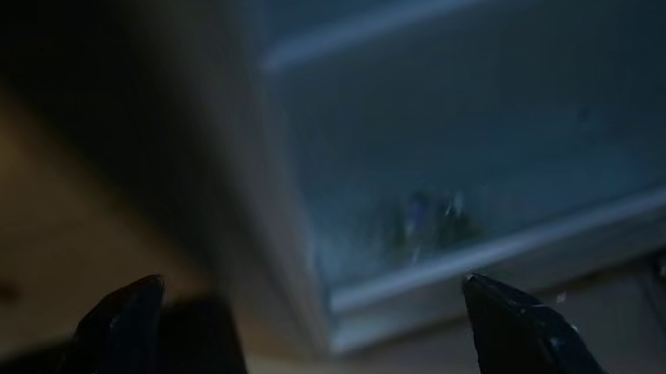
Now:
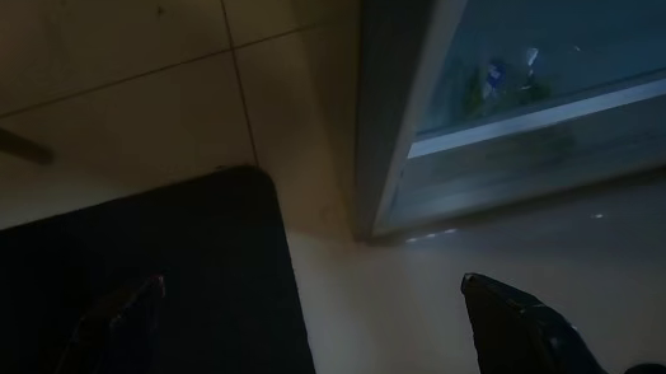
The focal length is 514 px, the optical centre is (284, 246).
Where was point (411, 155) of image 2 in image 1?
[338, 304]
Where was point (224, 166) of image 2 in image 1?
[183, 296]
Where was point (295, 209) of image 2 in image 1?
[252, 334]
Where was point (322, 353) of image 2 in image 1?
out of view
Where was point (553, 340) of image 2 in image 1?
on the gripper
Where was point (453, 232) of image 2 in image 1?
[402, 347]
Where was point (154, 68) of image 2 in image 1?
[115, 206]
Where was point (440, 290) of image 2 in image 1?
out of view
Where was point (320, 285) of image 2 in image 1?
out of view
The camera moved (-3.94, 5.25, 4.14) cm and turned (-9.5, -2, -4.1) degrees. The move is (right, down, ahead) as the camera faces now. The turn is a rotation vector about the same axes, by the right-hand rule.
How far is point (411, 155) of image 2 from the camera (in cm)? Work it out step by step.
Same point in image 1: (338, 304)
Lens distortion: small
Corrected for the turn = (338, 304) rotated by (9.5, 2, 4.1) degrees = (355, 223)
Disparity in y = 223 - 155 = 68 px
Pixels from centre = 223 - 246 = -23 px
Depth = (focal length * move down - pixels from centre * move ahead) / disparity = (514 * 5.25 - (-23) * 4.14) / 68 = (2698.5 - (-95.22)) / 68 = 2793.72 / 68 = 41.1 cm
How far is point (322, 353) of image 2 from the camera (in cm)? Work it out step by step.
Same point in image 1: out of view, so can't triangulate
Depth by eye ~ 66.6 cm
